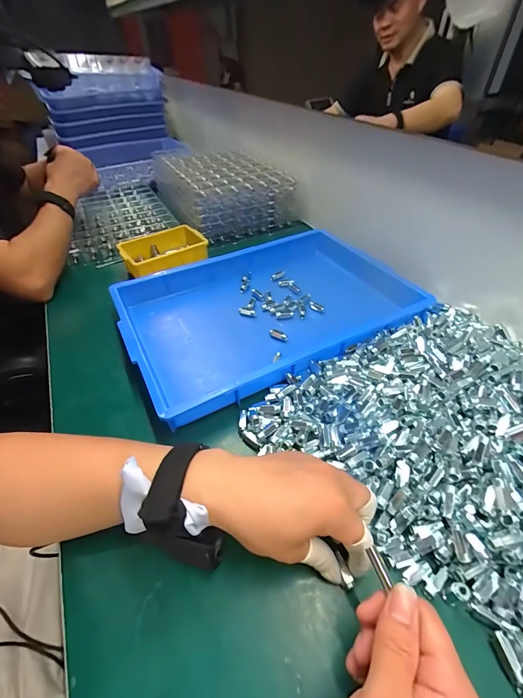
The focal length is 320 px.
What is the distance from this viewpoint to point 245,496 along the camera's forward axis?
0.769ft

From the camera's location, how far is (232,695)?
0.225 m

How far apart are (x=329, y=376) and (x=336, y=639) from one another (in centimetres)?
24.4

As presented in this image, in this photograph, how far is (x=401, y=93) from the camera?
122.8 centimetres

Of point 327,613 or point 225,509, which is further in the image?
point 327,613

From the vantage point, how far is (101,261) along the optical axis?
67.6 cm

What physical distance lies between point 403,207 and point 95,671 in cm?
70.2

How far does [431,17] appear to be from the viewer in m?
1.113

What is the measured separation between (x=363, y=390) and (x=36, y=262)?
0.524 m

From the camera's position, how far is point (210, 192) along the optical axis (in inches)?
25.38

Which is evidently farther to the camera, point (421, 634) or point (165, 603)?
point (165, 603)

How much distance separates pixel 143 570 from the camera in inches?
10.89

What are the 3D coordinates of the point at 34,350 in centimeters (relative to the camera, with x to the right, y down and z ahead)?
(-51.4, 0.2, 72.7)

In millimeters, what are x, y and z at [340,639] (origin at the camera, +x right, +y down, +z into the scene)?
(60, 221, 245)

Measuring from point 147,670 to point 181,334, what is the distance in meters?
0.367

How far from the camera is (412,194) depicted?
1.749 ft

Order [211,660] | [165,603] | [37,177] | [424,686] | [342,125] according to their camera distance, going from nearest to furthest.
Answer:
[424,686]
[211,660]
[165,603]
[342,125]
[37,177]

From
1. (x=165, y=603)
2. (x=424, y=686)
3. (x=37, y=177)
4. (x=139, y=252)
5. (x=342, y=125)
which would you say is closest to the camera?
(x=424, y=686)

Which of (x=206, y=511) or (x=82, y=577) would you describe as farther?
(x=82, y=577)

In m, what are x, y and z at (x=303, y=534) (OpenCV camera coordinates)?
(0.030, 0.132, 0.230)

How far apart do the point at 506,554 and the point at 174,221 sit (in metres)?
0.768

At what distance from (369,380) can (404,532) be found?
0.157 metres

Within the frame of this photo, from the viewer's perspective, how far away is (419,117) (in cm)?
98.1
